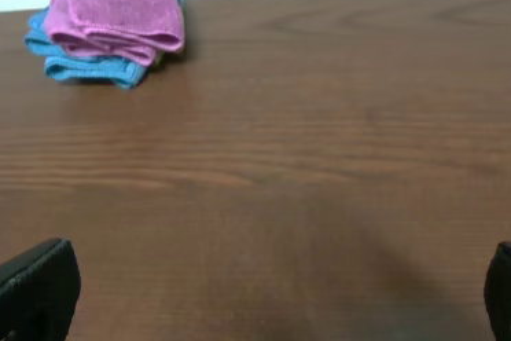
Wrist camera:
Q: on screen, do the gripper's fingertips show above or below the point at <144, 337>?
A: above
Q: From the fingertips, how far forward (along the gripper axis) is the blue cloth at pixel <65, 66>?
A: about 13.2 in
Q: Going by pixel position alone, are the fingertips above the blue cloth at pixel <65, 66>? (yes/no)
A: no
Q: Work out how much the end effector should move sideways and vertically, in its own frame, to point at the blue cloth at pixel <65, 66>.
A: 8.2 in to the left and 3.3 in down
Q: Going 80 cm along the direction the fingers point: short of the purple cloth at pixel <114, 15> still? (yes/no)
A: no
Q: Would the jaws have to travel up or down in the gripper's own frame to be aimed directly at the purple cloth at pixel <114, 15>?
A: down
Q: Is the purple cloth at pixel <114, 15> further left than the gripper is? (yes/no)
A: yes
